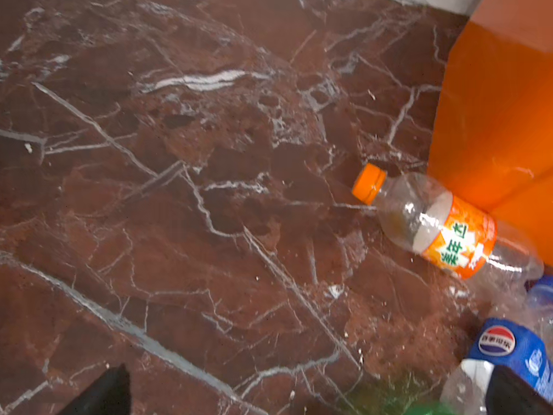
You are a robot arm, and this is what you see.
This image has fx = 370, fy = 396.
**Question:** Does the orange-labelled bottle at [458, 244] lie on the left-hand or right-hand side of the gripper?
**Answer:** right

**Question:** How far forward must the end effector still travel before its fingertips draw level with the orange-labelled bottle at [458, 244]? Measure in cm.
**Answer:** ~17 cm

